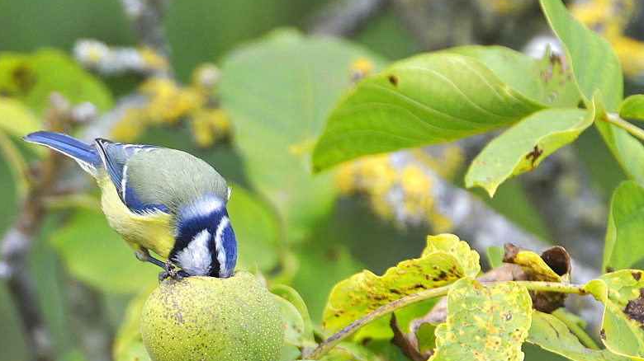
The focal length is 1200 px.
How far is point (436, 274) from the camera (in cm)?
39.5
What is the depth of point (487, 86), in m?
0.417
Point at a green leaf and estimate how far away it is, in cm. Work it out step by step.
Pixel: (419, 108)
Edge pixels: (323, 131), (542, 105)
Size in the image = sqrt((542 - 323)^2 + (131 - 105)^2) = 221 px
Physical size: about 8.0 cm
Distance = focal length * physical size / size in the image = 1200 * 8.0 / 221 = 43.4 cm
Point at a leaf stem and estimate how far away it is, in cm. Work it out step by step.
Pixel: (430, 295)
Edge pixels: (304, 357), (584, 288)
Size in the image = sqrt((584 - 304)^2 + (357 - 288)^2) = 288 px
Physical size: about 9.4 cm
Distance = focal length * physical size / size in the image = 1200 * 9.4 / 288 = 39.2 cm
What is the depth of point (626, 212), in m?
0.432
